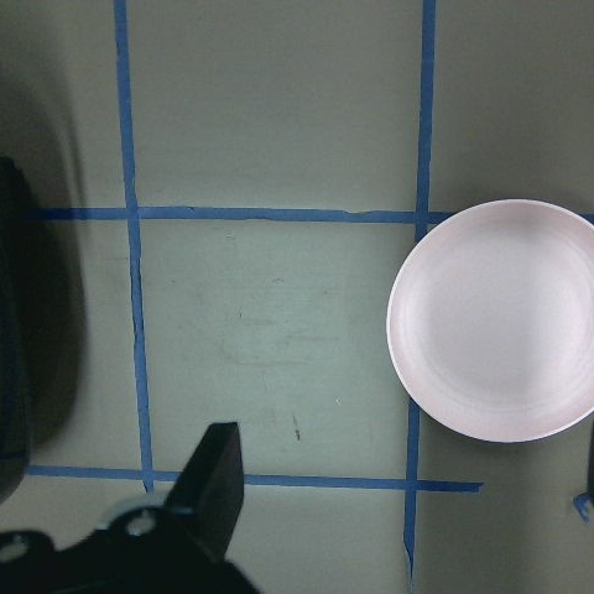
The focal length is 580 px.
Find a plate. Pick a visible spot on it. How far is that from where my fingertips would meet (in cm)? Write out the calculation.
Where the fingertips would meet: at (414, 435), depth ≈ 15.9 cm
Plate: at (511, 319), depth ≈ 48.3 cm
Ahead = object depth − fingertip depth = 48.3 − 15.9 = 32.4 cm
Right of the fingertips ≈ 10.4 cm
Down from the fingertips ≈ -1.8 cm
Straight-line distance = √(ahead² + right² + down²) = √(32.4² + 10.4² + (-1.8)²) = 34.1 cm
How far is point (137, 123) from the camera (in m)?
0.467
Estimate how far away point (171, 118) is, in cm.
46.6
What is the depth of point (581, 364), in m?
0.483
